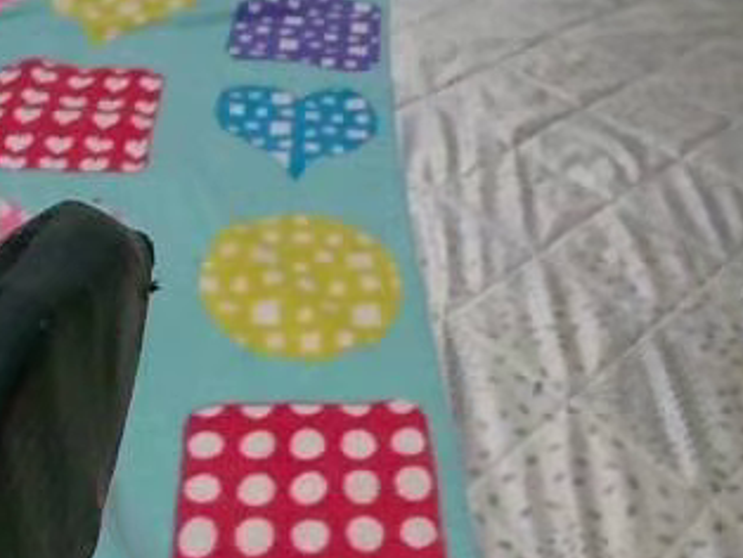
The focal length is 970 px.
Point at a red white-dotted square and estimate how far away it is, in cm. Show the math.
Location: (311, 533)
Opposite edges: (177, 527), (442, 523)
Size in pixels = √((442 − 177)² + (527 − 523)²) = 265 px
True size ≈ 13.2 cm
Depth = focal length × true size ÷ size in pixels = 970 × 13.2 ÷ 265 = 48.3 cm
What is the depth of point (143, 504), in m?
0.479
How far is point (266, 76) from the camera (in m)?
0.790
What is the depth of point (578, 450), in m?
0.538
